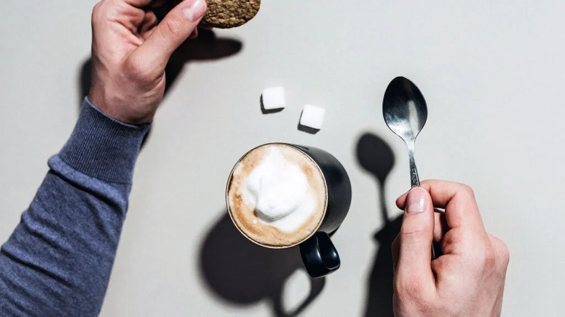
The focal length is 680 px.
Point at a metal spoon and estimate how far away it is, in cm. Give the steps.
Location: (406, 118)
Endpoints: (398, 77), (431, 258)
Span in the image = sqrt((431 - 398)**2 + (258 - 77)**2) = 184 px
Actual span ~ 14.0 cm
Depth = focal length * actual span / span in the image = 680 * 14.0 / 184 = 51.7 cm
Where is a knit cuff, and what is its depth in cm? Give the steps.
Location: (102, 146)
Endpoints: (72, 133), (136, 159)
Span in the image = sqrt((136 - 72)**2 + (159 - 133)**2) = 69 px
Actual span ~ 5.3 cm
Depth = focal length * actual span / span in the image = 680 * 5.3 / 69 = 52.2 cm
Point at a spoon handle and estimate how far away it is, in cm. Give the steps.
Location: (415, 175)
Endpoints: (408, 141), (433, 259)
Span in the image = sqrt((433 - 408)**2 + (259 - 141)**2) = 121 px
Actual span ~ 8.8 cm
Depth = focal length * actual span / span in the image = 680 * 8.8 / 121 = 49.5 cm
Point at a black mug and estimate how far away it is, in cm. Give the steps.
Location: (333, 213)
Endpoints: (323, 275), (325, 151)
Span in the image = sqrt((325 - 323)**2 + (275 - 151)**2) = 124 px
Actual span ~ 8.5 cm
Depth = focal length * actual span / span in the image = 680 * 8.5 / 124 = 46.6 cm
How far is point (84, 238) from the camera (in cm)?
53.4
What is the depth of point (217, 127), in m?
0.56
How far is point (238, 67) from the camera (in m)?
0.56
